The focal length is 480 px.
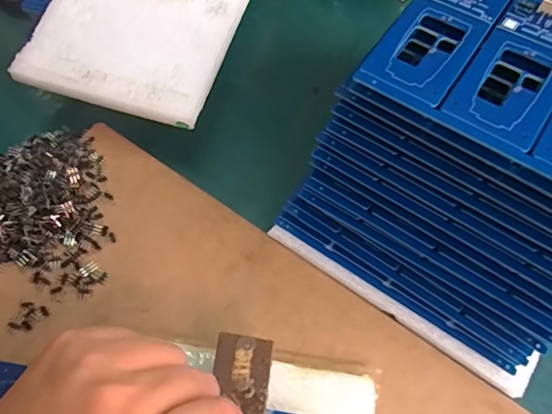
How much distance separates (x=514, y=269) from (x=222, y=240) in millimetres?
170

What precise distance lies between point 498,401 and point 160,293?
0.21 meters

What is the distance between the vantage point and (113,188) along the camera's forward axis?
1.112 ft

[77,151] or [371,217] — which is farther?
[77,151]

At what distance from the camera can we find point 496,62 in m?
0.23

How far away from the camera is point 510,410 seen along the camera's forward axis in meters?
0.29

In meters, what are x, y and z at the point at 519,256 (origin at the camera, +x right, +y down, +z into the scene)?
(0.121, 0.024, 0.256)

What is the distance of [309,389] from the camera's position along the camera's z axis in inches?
10.86

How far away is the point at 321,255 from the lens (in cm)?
31.8

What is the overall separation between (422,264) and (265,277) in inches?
3.78

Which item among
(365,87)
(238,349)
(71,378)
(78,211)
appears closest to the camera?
(71,378)

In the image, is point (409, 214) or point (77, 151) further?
point (77, 151)

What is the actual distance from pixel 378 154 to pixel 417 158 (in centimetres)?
1.9

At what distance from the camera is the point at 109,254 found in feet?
1.04

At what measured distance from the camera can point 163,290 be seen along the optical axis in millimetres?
308

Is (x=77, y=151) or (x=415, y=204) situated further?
(x=77, y=151)

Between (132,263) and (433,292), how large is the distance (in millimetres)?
190

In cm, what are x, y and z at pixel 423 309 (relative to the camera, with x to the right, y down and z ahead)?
(8.8, 6.2, 30.4)

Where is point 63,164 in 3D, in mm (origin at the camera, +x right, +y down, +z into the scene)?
(-158, -31, 337)

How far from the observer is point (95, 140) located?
35.5cm

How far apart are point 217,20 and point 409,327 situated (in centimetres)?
25.0

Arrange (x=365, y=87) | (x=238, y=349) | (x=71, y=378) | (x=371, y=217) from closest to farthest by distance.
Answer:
1. (x=71, y=378)
2. (x=365, y=87)
3. (x=238, y=349)
4. (x=371, y=217)

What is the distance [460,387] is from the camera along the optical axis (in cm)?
29.5
